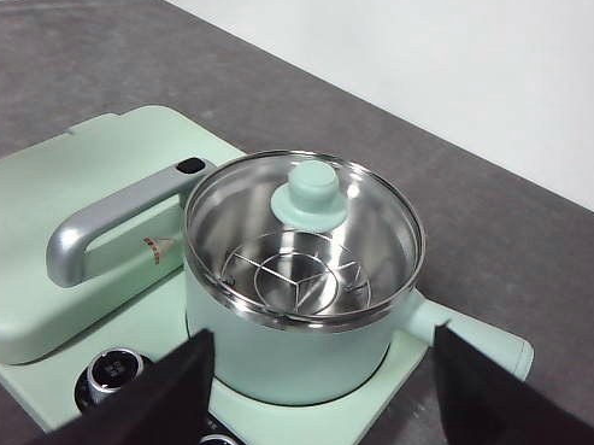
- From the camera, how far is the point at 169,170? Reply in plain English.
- Along the camera's viewing axis, the point at 169,170 is 15.9 in out.
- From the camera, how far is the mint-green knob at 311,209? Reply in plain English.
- Along the camera's viewing axis, the mint-green knob at 311,209 is 12.9 in out.
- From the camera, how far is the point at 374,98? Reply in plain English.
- Along the camera's viewing axis, the point at 374,98 is 30.4 in out.
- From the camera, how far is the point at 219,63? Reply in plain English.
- Along the camera's viewing axis, the point at 219,63 is 31.7 in out.
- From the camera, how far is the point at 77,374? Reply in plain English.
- Along the camera's viewing axis, the point at 77,374 is 14.0 in out.
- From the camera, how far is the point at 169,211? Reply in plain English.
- Along the camera's viewing axis, the point at 169,211 is 16.3 in out.
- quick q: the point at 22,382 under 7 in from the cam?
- No
